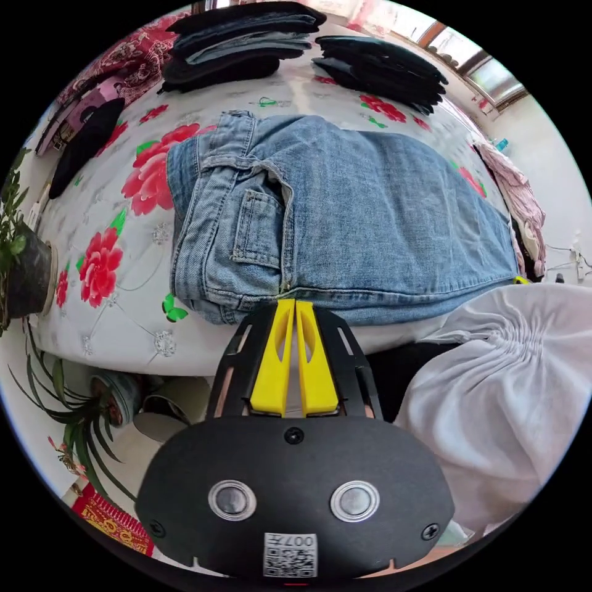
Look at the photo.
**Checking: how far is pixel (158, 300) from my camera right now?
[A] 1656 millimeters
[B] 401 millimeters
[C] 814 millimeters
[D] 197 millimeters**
D

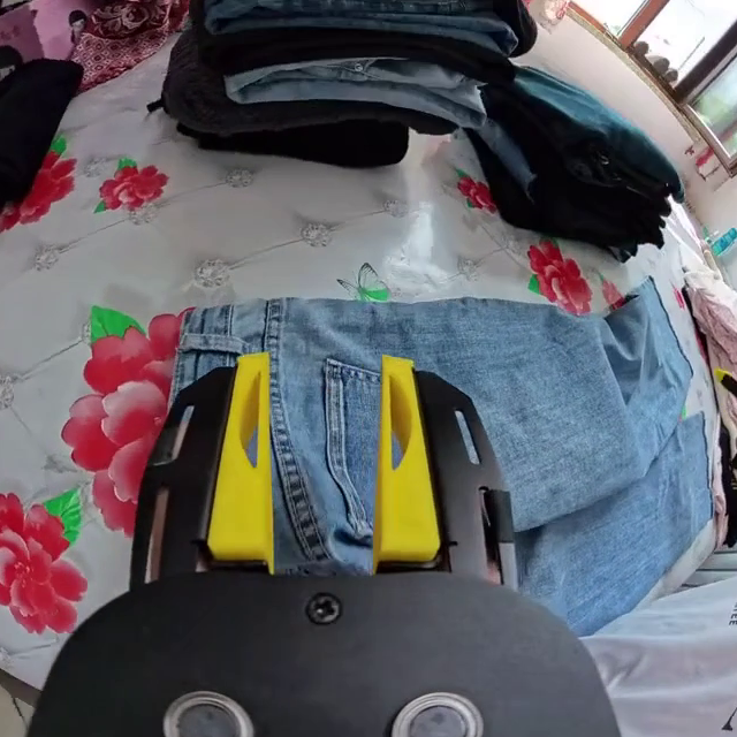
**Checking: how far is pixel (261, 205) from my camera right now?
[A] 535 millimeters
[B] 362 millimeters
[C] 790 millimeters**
B

